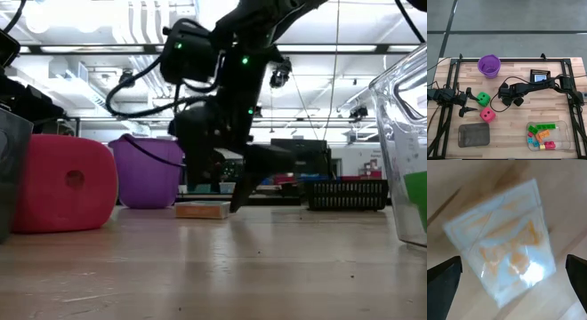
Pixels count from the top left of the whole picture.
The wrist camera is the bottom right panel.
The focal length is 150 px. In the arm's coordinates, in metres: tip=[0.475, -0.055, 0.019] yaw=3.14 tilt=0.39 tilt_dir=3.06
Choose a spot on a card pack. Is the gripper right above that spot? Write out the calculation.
Card pack: at (503, 262)
Going straight down, the gripper lands at: (513, 260)
Offset right in the picture ~ -0.008 m
Offset up in the picture ~ 0.000 m
Picture right, in the arm's axes = (cos(yaw), sin(yaw)) = (cos(3.14), sin(3.14)) = (-1.000, 0.002)
Picture up, in the arm's axes = (-sin(yaw), cos(yaw)) = (-0.002, -1.000)
Move = offset right * picture right + offset up * picture up = -0.008 * (-1.000, 0.002) + 0.000 * (-0.002, -1.000) = (0.008, 0.000) m
Goal = tip + move = (0.475, -0.055) + (0.008, 0.000) = (0.483, -0.055) m
Length of the move = sqrt(0.008**2 + 0.000**2) = 0.008 m
Lined up (within 0.02 m)? 0.008 < 0.02, so yes
